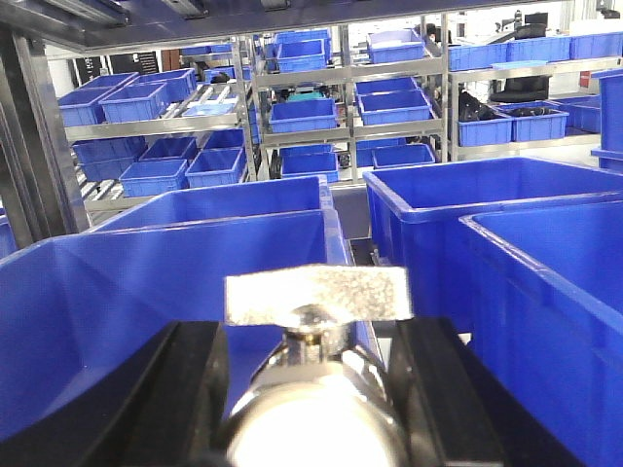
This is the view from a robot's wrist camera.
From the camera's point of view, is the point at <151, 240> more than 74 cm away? no
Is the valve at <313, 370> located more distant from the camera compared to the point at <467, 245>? no
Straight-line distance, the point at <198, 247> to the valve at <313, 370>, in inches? 18.6 in
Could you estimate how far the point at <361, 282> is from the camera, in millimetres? 117 mm
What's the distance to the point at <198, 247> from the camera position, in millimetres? 562 mm
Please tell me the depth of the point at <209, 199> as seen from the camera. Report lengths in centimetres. 118.3 cm
